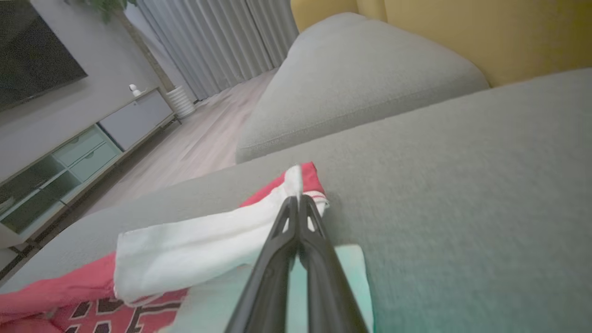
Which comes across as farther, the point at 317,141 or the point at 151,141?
the point at 151,141

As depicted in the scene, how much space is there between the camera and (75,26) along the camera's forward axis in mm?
2129

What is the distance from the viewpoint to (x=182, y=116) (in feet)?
9.892

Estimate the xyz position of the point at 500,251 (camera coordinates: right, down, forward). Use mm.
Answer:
(115, 37, 125)

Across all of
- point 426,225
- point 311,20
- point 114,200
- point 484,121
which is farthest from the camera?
point 311,20

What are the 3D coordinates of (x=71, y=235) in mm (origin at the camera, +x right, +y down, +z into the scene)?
(-445, 99, 435)

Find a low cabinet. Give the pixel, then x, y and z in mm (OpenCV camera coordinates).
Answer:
[92, 138], at (-1697, -387, 1852)

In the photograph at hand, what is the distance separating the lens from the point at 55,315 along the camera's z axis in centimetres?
21.7

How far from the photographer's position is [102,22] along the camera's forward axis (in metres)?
2.416

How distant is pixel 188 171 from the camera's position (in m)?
1.487

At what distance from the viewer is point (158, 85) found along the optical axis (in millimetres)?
2700

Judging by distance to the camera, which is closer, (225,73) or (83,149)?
(83,149)

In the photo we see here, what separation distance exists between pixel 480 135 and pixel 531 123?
0.042 m

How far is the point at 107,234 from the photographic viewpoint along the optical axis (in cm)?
34.8

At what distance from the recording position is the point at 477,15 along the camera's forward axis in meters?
0.412

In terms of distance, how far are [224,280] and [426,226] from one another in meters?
0.150

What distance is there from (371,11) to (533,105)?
161.2 centimetres

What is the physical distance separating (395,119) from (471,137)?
0.099 meters
